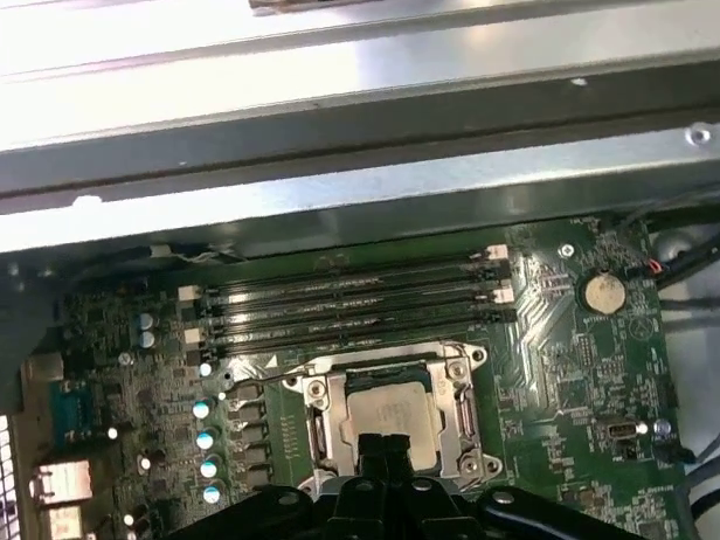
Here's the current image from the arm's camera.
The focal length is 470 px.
Input: How far is the green motherboard located at (567, 340) from where the picture was taken?
Output: Close to 9.2 inches.
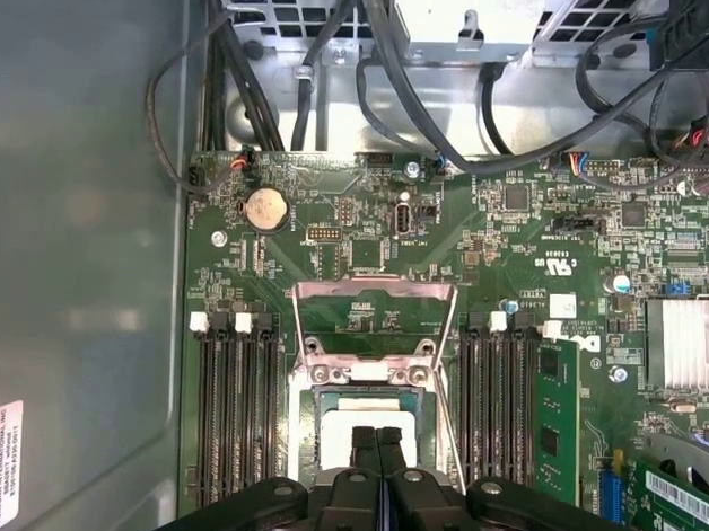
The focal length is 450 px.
Input: How far is the surface at (60, 352) from where the picture was taken?
Output: Close to 5.1 inches.
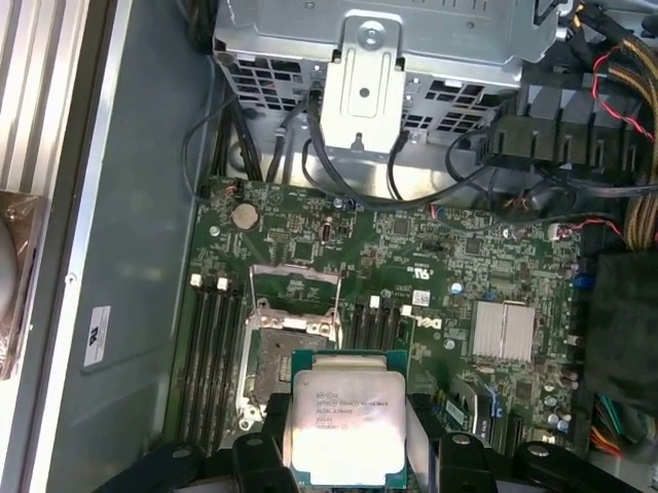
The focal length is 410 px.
Input: How far is the surface at (225, 361) from where the picture was taken?
Output: Close to 12.3 inches.
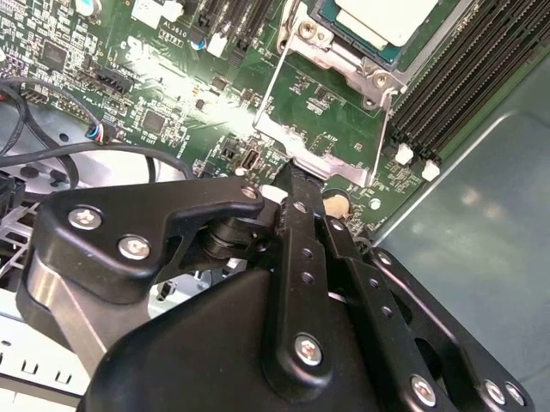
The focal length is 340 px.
Input: How far is the cpu located at (383, 20) from where the picture was taken?
Output: Close to 6.3 inches.
